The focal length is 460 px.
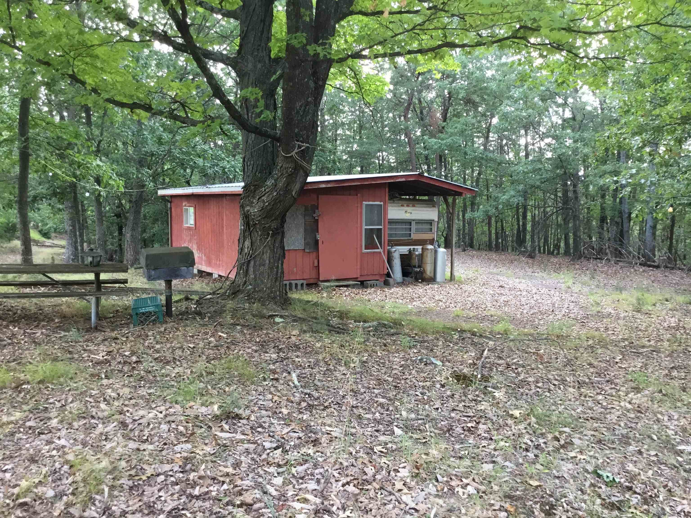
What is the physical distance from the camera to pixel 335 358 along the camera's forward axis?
5.00 meters

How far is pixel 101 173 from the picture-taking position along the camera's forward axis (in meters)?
10.5

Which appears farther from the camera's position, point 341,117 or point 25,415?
point 341,117

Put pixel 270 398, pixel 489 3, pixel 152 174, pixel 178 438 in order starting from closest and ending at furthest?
pixel 178 438 → pixel 270 398 → pixel 489 3 → pixel 152 174

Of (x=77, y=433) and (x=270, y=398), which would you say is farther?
(x=270, y=398)

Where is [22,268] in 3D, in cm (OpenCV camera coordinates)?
(-378, 11, 539)

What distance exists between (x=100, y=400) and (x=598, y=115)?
2215 centimetres

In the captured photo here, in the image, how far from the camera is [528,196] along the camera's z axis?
24000mm

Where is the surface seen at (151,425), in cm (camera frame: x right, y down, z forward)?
(-136, 117, 324)

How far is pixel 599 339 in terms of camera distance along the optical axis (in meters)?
6.90

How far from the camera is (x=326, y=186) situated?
10516 millimetres

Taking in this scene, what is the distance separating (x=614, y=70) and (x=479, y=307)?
4966 millimetres

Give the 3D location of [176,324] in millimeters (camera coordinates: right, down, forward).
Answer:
(-2061, 795, 5613)

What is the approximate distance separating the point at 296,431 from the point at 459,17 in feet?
16.4

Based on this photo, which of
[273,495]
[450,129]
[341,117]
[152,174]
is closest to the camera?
[273,495]

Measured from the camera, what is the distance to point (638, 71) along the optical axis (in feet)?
33.9

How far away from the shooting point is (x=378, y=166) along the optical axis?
1172 inches

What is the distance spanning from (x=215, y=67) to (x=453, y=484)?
52.1ft

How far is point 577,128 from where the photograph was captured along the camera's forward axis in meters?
20.2

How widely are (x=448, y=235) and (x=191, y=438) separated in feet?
62.0

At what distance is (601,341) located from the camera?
6.79 m

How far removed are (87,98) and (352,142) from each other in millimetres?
22796

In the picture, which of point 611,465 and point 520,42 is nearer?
point 611,465
